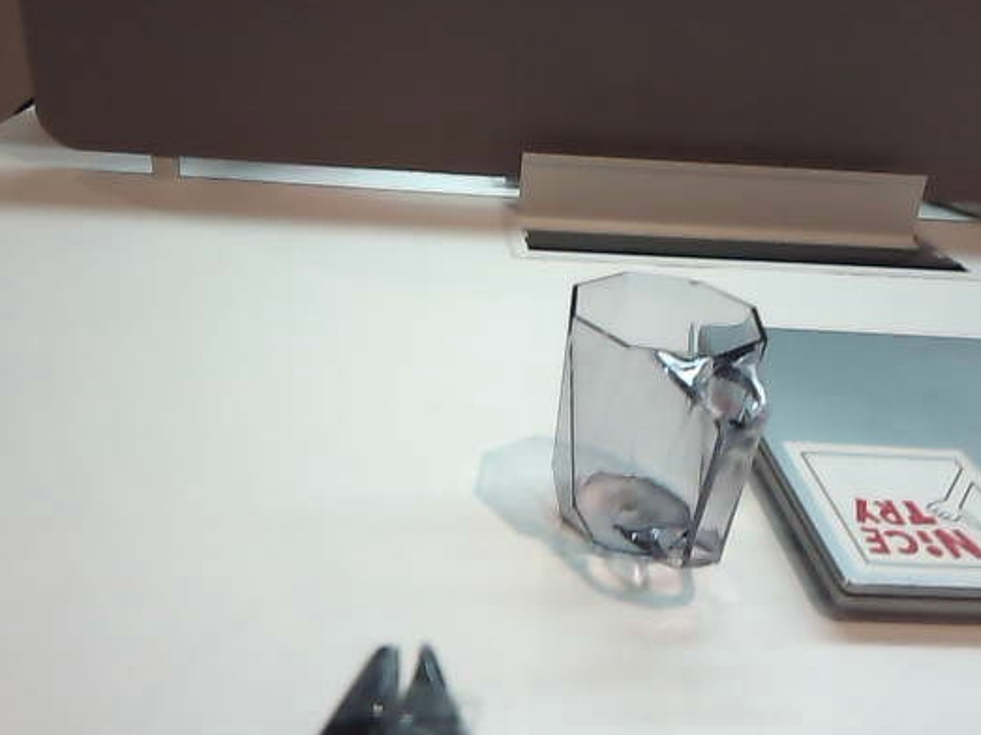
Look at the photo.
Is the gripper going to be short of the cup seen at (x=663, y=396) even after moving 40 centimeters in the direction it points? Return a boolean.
false

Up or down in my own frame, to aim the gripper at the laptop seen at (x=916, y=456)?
down

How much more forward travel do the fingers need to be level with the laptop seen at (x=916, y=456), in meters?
0.274

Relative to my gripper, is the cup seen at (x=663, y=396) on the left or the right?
right

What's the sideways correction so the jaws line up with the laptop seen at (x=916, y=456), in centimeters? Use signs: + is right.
21.5

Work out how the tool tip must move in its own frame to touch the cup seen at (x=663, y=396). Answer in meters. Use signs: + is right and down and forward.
[0.071, 0.091, 0.198]

